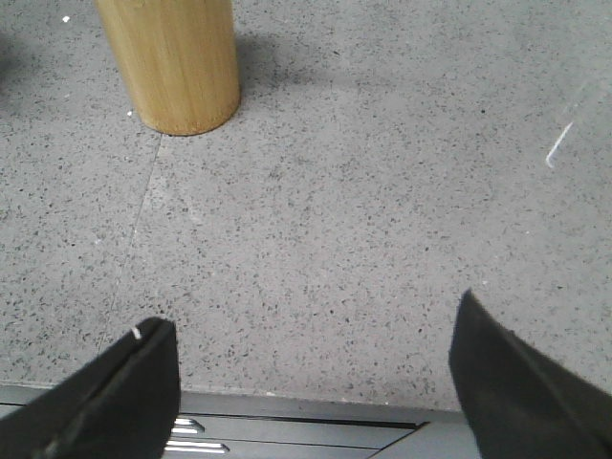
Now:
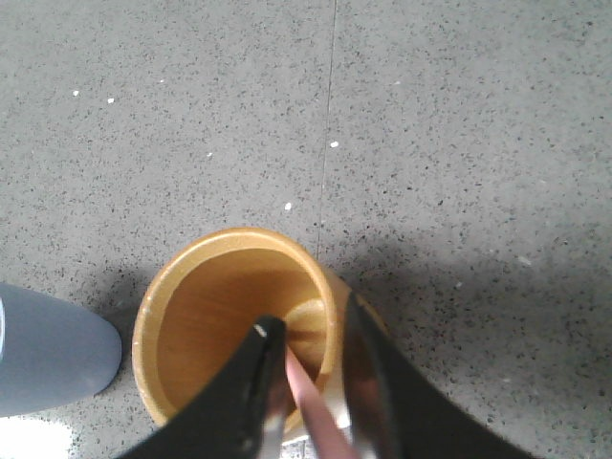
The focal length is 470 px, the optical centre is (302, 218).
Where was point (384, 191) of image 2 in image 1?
[247, 11]
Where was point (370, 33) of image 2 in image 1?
out of view
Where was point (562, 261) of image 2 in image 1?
[359, 55]
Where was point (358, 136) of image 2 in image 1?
out of view
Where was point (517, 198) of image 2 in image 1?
[336, 23]
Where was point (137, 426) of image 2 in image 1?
out of view
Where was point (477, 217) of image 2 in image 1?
[309, 30]
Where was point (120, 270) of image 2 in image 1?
out of view
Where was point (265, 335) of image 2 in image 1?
on the gripper
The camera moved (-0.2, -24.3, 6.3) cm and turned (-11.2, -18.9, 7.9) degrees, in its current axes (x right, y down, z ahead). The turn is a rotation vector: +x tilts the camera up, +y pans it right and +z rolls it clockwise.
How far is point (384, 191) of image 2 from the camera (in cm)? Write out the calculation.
In image 1: (247, 11)
Lens distortion: small
With the camera's turn undone = (247, 11) rotated by (11.2, 18.9, -7.9) degrees = (368, -113)
Parallax in y = -113 - 191 = -304 px
Pixels from centre = -113 - 218 = -331 px
Depth = (focal length * move down - pixels from centre * move ahead) / parallax = (470 * (-24.3) - (-331) * 6.3) / (-304) = (-11421 - (-2085.3)) / (-304) = -9335.7 / (-304) = 30.7 cm
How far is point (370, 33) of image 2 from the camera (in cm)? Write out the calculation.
In image 1: out of view, so can't triangulate
Depth by eye ≈ 35.6 cm
